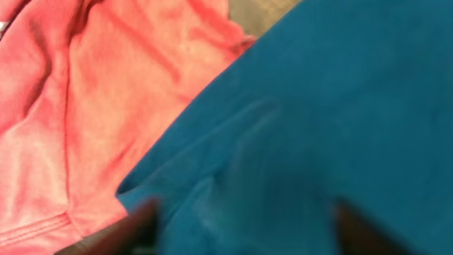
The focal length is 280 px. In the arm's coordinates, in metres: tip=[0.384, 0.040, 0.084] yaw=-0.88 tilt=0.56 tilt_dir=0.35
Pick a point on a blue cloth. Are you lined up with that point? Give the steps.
Blue cloth: at (364, 111)
Spot straight below the gripper: (220, 171)
Error right in the picture ~ 0.106 m
Error up in the picture ~ 0.039 m
Picture right, in the arm's axes = (cos(yaw), sin(yaw)) = (cos(-0.88), sin(-0.88)) = (0.637, -0.771)
Picture up, in the arm's axes = (-sin(yaw), cos(yaw)) = (0.771, 0.637)
Move = error right * picture right + error up * picture up = 0.106 * (0.637, -0.771) + 0.039 * (0.771, 0.637) = (0.098, -0.057) m
Goal = tip + move = (0.384, 0.040) + (0.098, -0.057) = (0.482, -0.017) m
Length of the move = sqrt(0.098**2 + (-0.057)**2) = 0.113 m
Lined up (within 0.02 m)? 0.113 >= 0.02, so no
